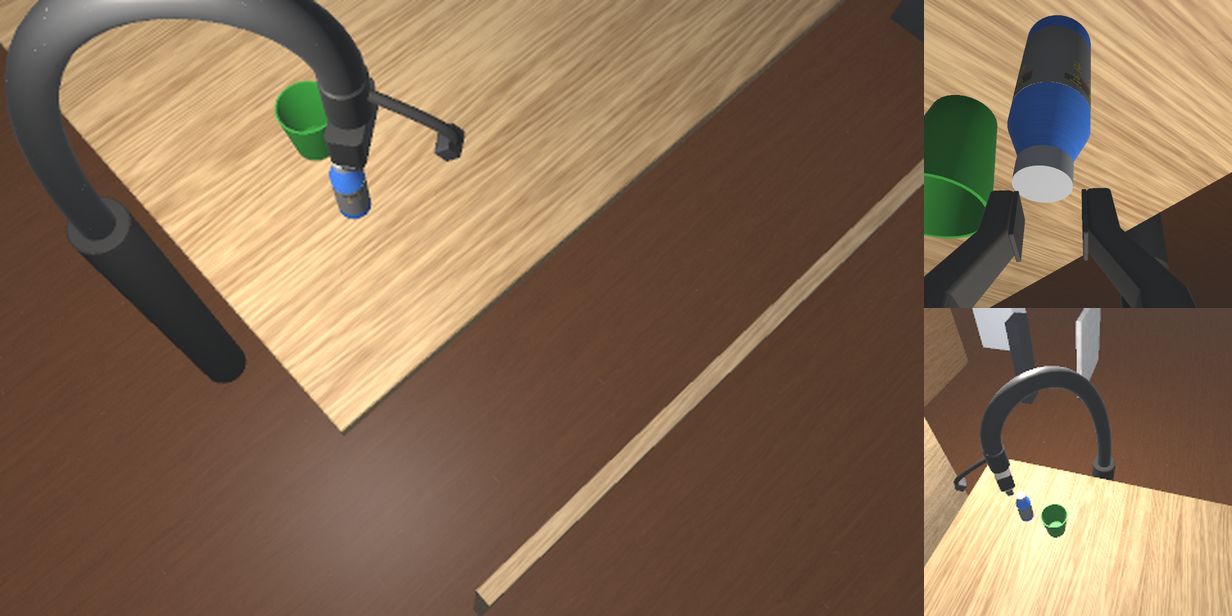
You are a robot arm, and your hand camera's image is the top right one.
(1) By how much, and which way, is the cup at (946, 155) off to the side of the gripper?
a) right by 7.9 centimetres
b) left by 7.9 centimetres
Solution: b
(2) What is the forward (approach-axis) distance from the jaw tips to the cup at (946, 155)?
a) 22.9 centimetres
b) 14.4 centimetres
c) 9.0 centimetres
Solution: c
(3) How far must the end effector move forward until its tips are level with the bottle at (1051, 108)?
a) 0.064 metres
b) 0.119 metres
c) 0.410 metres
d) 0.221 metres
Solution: a
